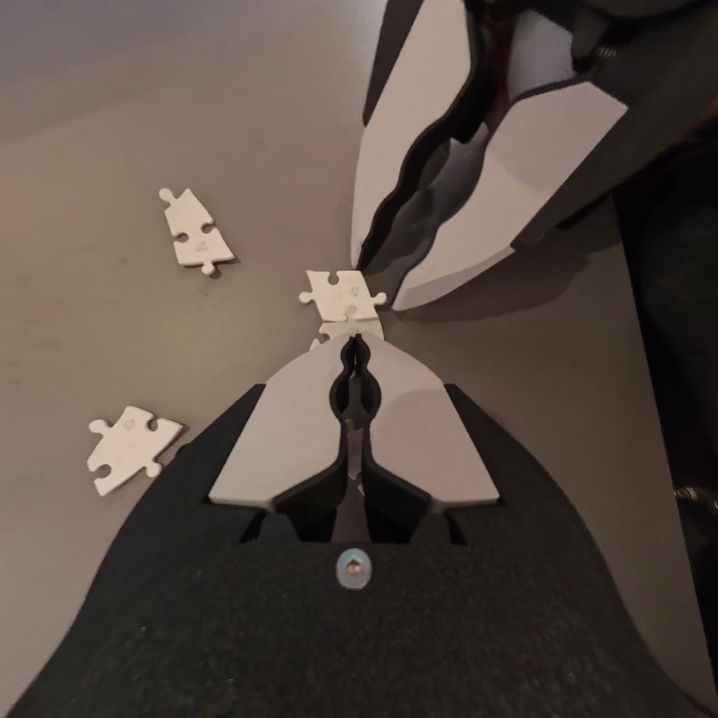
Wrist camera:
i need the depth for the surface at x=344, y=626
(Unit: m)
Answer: The depth of the surface at x=344, y=626 is 0.043m.
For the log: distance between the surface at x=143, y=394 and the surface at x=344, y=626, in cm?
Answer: The actual distance between the surface at x=143, y=394 and the surface at x=344, y=626 is close to 13.5cm.
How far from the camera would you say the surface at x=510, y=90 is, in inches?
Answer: The surface at x=510, y=90 lies at roughly 4.4in from the camera.
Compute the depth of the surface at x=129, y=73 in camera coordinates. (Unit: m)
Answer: From where the picture was taken, the surface at x=129, y=73 is about 0.153m away.
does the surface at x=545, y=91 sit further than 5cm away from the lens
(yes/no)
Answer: Yes
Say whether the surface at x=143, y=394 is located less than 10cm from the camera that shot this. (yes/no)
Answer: No
